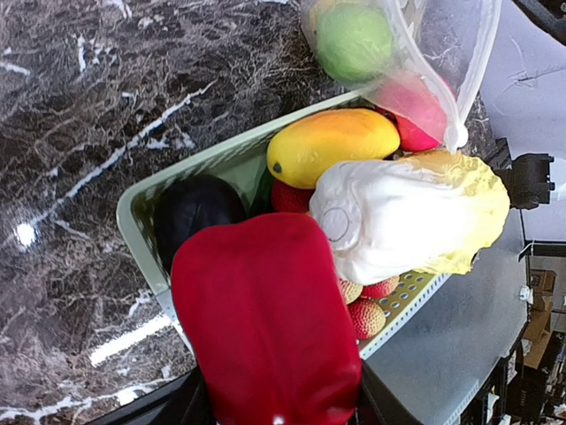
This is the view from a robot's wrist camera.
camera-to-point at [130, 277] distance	23.8 centimeters
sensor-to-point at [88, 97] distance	22.2 centimeters
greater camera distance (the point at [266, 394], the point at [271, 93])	The point at [271, 93]
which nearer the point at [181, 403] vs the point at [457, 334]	The point at [181, 403]
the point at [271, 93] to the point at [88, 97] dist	18.2 centimeters
